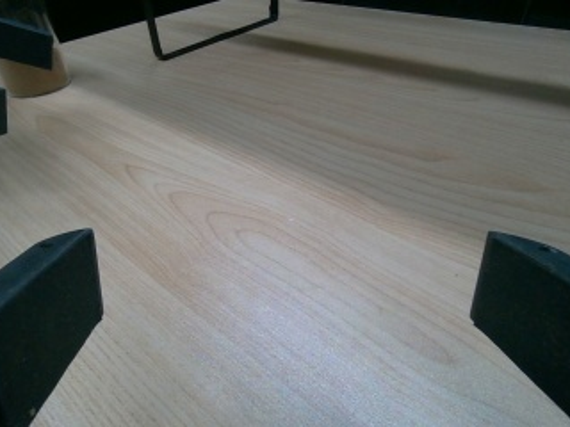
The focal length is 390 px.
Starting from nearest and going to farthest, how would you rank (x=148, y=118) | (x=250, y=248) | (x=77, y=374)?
(x=77, y=374)
(x=250, y=248)
(x=148, y=118)

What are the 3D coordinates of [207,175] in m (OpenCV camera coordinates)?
(-0.068, -0.034, 0.335)

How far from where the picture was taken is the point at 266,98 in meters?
0.47

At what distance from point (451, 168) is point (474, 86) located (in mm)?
222

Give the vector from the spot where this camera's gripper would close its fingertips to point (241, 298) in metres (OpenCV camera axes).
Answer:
(-0.025, 0.044, 0.116)

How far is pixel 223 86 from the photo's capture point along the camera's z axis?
1.656 ft

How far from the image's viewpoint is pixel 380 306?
0.746ft

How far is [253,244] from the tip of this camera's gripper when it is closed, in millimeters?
155

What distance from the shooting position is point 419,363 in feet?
0.66

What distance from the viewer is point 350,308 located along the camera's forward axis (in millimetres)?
226

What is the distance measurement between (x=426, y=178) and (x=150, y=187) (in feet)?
0.76

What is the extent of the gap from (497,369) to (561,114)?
35.9 cm

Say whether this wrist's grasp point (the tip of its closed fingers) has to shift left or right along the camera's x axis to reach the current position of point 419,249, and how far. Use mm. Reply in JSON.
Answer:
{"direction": "right", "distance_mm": 90}

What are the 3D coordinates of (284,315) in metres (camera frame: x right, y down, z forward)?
(-0.001, 0.058, 0.220)

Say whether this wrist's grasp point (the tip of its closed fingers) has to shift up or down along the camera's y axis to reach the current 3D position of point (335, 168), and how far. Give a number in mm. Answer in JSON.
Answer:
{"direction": "up", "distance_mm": 47}

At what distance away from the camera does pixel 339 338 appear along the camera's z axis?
0.21 meters

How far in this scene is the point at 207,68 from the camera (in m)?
0.57

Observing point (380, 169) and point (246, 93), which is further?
point (246, 93)

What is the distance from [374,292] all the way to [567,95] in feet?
1.36

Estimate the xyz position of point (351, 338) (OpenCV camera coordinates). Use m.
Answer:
(0.035, 0.067, 0.209)

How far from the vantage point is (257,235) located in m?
0.27

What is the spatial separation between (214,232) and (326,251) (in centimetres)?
8.0

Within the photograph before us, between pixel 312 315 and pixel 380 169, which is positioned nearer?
pixel 312 315

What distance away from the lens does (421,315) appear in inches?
8.81

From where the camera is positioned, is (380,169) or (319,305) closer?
(319,305)

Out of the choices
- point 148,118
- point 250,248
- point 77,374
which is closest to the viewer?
point 77,374

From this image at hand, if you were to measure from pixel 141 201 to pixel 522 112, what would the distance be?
412 millimetres
